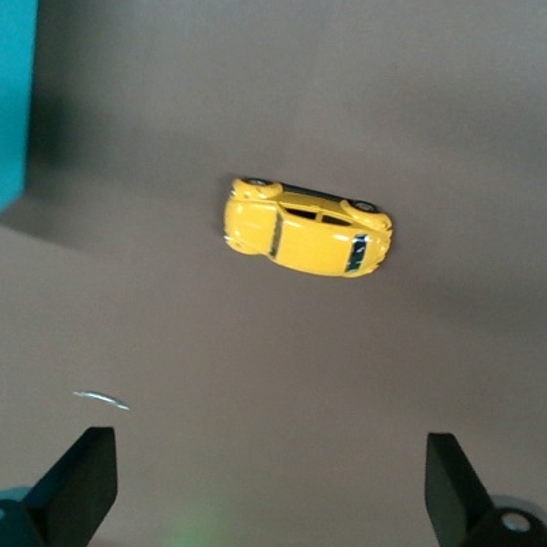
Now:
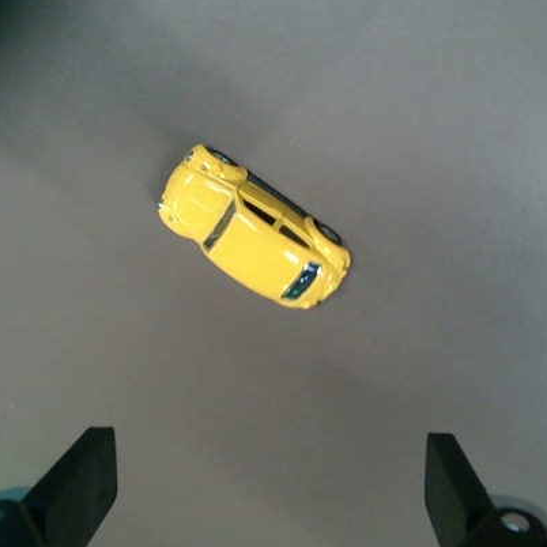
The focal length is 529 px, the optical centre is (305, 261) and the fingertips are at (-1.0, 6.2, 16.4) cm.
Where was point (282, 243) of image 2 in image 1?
[328, 230]
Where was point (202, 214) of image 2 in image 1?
[259, 232]
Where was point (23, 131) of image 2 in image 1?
[107, 222]
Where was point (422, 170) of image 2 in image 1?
[417, 125]
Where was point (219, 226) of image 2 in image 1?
[276, 236]
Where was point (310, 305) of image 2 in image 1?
[373, 268]
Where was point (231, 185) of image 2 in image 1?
[272, 201]
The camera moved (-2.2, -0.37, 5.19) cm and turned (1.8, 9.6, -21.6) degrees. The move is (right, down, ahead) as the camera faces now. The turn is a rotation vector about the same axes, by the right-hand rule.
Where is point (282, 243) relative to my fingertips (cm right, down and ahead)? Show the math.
Match in image 1: (328, 230)
Lens distortion: small
Without the rotation = (328, 230) rotated by (-1.8, -9.6, 21.6) degrees = (248, 240)
Disparity in x = 248 - 282 = -34 px
Pixels from centre = 248 - 305 = -57 px
Depth = (focal length × move right - pixels from centre × move ahead) / disparity = (529 × (-2.2) - (-57) × 5.19) / (-34) = (-1163.8 - (-295.83)) / (-34) = -867.97 / (-34) = 25.5 cm
Right of the camera = (x - centre x) × depth / focal length = (282 - 305) × 25.5 / 529 = -1.1 cm
Down from the camera = (y - centre y) × depth / focal length = (243 - 261) × 25.5 / 529 = -0.9 cm
Offset = (right, down, depth) - fingertips = (-1.1, -0.9, 25.5) - (-1.0, 6.2, 16.4) = (-0.1, -7.1, 9.1) cm
Between the fingers? no
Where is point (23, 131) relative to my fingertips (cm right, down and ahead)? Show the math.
Match in image 1: (107, 222)
Lens distortion: small, but there's too little parallax to triangulate reliably
Depth by eye ≈ 28.7 cm
Right of the camera = (x - centre x) × depth / focal length = (23 - 305) × 28.7 / 529 = -15.3 cm
Down from the camera = (y - centre y) × depth / focal length = (131 - 261) × 28.7 / 529 = -7.1 cm
Offset = (right, down, depth) - fingertips = (-15.3, -7.1, 28.7) - (-1.0, 6.2, 16.4) = (-14.3, -13.3, 12.3) cm
Between the fingers? no
